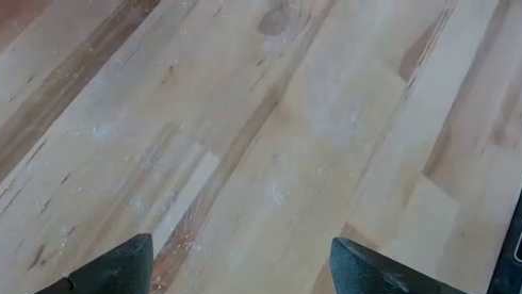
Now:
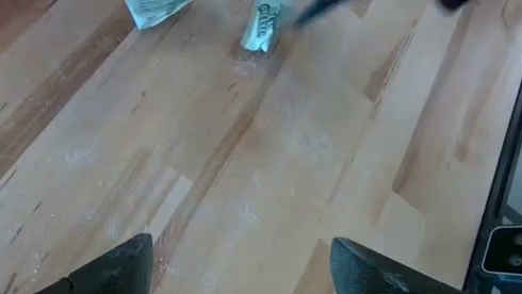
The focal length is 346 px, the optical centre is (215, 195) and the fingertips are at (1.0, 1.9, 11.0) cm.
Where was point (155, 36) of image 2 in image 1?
[183, 7]
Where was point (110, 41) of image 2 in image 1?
[138, 12]
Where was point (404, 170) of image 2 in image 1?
[436, 154]
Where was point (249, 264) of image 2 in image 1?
[275, 245]
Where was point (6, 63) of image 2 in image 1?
[35, 33]
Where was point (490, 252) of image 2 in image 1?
out of view
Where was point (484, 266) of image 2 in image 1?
[516, 255]
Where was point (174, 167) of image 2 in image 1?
[201, 143]
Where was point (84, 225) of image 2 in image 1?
[111, 199]
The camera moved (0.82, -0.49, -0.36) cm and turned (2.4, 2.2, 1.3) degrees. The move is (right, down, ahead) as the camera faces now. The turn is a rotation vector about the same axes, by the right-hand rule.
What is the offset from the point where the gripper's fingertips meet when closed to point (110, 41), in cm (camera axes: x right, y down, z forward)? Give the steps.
Same point in image 1: (138, 12)
Lens distortion: small
Corrected for the turn = (138, 12) rotated by (-2.4, -2.2, -1.3) degrees = (122, 30)
Shift in x = 122 - 110 = 12 px
Pixels from centre = 122 - 215 = -93 px
Depth = (focal length × move right - pixels from centre × move ahead) / shift = (346 × 0.82 - (-93) × (-0.36)) / 12 = (283.72 - 33.48) / 12 = 250.24 / 12 = 20.9 cm
Right of the camera = (x - centre x) × depth / focal length = (110 - 215) × 20.9 / 346 = -6.3 cm
Down from the camera = (y - centre y) × depth / focal length = (41 - 195) × 20.9 / 346 = -9.3 cm
Offset = (right, down, depth) - fingertips = (-6.3, -9.3, 20.9) - (1.0, 1.9, 11.0) = (-7.3, -11.2, 9.9) cm
Between the fingers? no
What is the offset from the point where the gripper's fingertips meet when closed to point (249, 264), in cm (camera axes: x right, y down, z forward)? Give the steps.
Same point in image 1: (275, 245)
Lens distortion: small
Corrected for the turn = (275, 245) rotated by (-2.4, -2.2, -1.3) degrees = (263, 258)
Shift in x = 263 - 249 = 14 px
Pixels from centre = 263 - 215 = 48 px
Depth = (focal length × move right - pixels from centre × move ahead) / shift = (346 × 0.82 - 48 × (-0.36)) / 14 = (283.72 - (-17.28)) / 14 = 301 / 14 = 21.5 cm
Right of the camera = (x - centre x) × depth / focal length = (249 - 215) × 21.5 / 346 = 2.1 cm
Down from the camera = (y - centre y) × depth / focal length = (264 - 195) × 21.5 / 346 = 4.3 cm
Offset = (right, down, depth) - fingertips = (2.1, 4.3, 21.5) - (1.0, 1.9, 11.0) = (1.1, 2.4, 10.5) cm
Between the fingers? no
